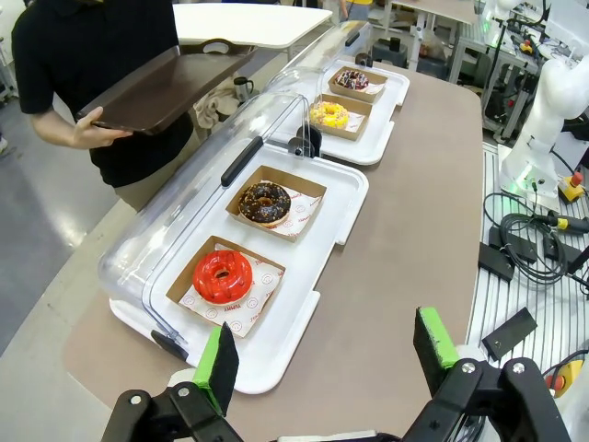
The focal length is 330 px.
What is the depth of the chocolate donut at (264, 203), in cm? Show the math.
True span: about 8.9 cm
Edge pixels: (243, 193), (287, 212)
Span in the image = sqrt((287 - 243)^2 + (212 - 193)^2) = 48 px
Distance from the camera = focal length * true span / span in the image = 330 * 8.9 / 48 = 61.2 cm
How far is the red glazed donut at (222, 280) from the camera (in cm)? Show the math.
True span: about 8.9 cm
Edge pixels: (193, 278), (251, 278)
Span in the image = 251 - 193 = 58 px
Distance from the camera = focal length * true span / span in the image = 330 * 8.9 / 58 = 50.6 cm
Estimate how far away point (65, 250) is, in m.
1.591
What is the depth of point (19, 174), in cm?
198.1
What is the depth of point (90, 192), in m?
1.860
